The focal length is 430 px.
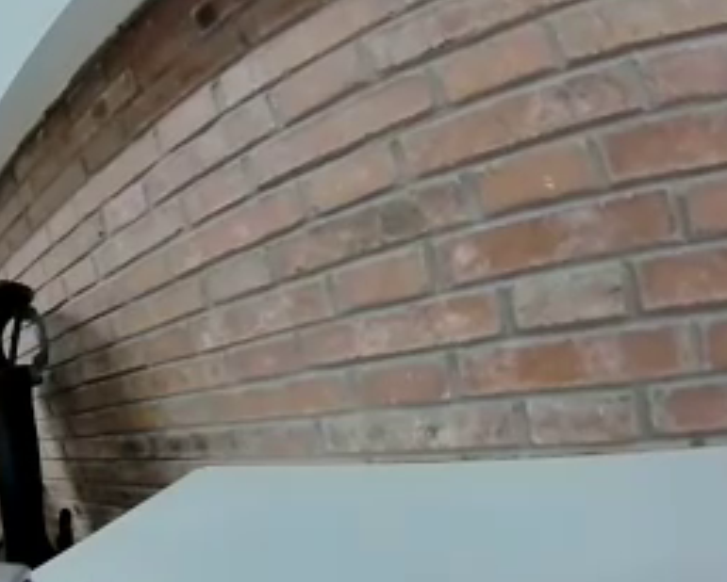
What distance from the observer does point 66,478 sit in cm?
78.2

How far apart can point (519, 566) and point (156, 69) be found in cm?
70.6

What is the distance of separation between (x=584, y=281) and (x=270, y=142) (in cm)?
36.5

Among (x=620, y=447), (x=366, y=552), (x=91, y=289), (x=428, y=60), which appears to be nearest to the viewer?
(x=366, y=552)

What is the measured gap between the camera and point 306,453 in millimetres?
536

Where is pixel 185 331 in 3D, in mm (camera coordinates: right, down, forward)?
(-257, 53, 591)

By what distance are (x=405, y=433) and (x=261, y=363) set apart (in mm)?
207

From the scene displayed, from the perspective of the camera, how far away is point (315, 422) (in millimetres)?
528

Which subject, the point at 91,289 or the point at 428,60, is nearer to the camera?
the point at 428,60

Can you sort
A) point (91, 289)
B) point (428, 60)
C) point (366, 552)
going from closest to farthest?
point (366, 552), point (428, 60), point (91, 289)

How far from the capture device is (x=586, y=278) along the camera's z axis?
1.355ft

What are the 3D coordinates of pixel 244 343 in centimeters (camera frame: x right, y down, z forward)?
(-15.6, 6.6, 55.6)

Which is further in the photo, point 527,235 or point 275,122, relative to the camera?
point 275,122

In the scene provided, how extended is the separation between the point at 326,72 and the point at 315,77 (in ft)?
0.05

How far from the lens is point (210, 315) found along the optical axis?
1.873ft

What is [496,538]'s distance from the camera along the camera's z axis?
31.4cm

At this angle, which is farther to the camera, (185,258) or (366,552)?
(185,258)

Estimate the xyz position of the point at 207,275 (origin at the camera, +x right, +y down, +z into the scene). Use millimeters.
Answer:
(-207, -27, 566)

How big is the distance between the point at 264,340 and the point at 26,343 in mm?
587

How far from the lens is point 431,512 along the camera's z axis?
37.2 cm

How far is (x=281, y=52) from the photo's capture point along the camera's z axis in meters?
0.49

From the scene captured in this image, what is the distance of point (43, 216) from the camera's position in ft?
2.27

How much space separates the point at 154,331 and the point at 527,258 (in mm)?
520
